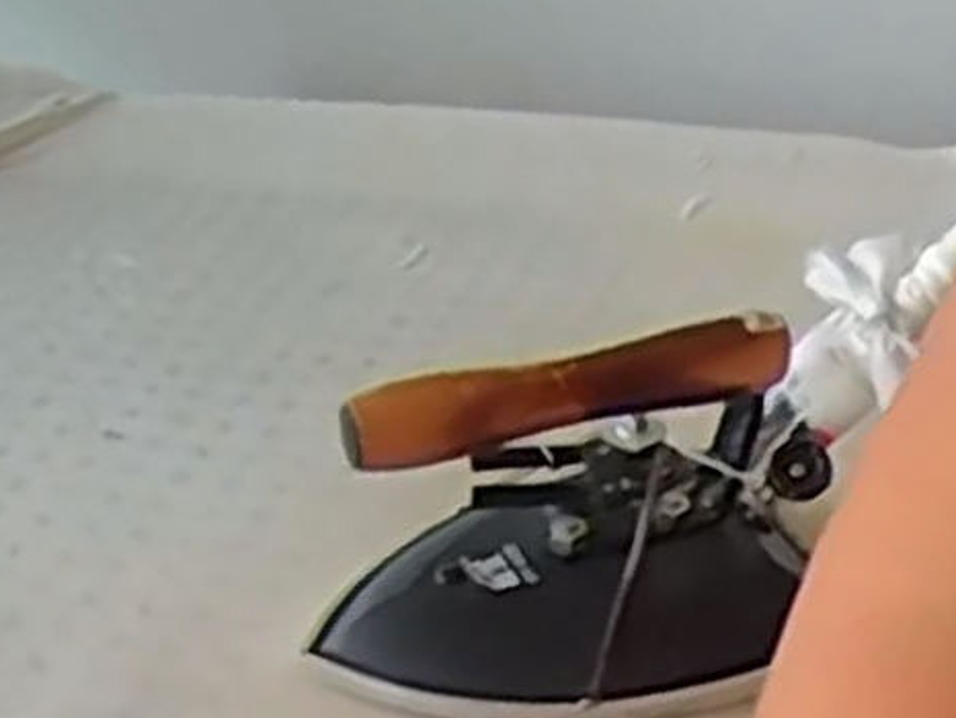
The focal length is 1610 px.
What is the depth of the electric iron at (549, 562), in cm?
60.3
